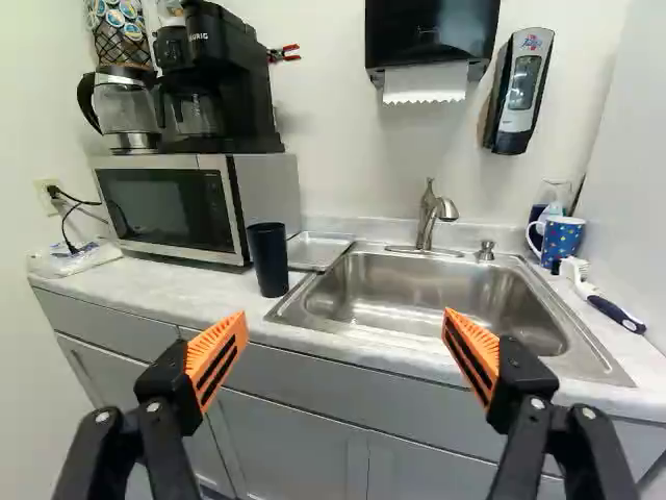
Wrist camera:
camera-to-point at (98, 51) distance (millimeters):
766
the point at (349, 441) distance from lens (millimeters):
527
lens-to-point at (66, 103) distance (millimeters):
763
